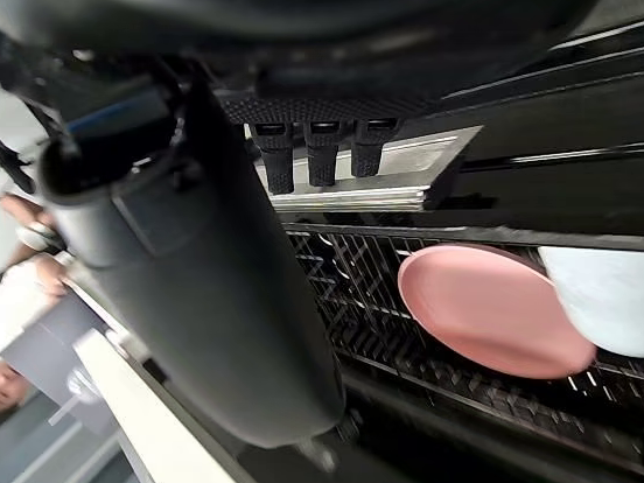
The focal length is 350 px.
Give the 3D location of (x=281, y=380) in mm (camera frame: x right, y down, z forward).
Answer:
(-9, 31, 77)

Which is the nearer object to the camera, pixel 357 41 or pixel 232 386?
pixel 357 41

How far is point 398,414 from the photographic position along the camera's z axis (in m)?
0.332

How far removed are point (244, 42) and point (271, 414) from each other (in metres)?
0.077

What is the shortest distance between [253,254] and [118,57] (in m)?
0.036

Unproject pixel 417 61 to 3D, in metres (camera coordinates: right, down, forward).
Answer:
(0.014, -0.026, 0.051)

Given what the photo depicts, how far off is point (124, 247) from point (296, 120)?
0.142ft

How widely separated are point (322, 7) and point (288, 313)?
0.173ft

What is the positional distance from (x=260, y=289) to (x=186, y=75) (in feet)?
0.124

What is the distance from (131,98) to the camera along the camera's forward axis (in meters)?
0.048

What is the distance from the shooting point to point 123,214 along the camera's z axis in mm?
49

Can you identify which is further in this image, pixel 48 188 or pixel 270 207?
pixel 270 207

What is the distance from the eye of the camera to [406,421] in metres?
0.323

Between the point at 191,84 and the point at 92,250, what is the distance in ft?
0.096

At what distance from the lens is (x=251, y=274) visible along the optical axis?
6.3cm

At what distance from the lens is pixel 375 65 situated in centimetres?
5.2

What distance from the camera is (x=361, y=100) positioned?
65 millimetres

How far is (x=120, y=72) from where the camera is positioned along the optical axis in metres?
0.047

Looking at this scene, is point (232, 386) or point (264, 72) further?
point (232, 386)

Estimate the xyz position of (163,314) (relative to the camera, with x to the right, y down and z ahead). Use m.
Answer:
(-0.028, 0.013, 0.060)

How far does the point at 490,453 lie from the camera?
27.8cm
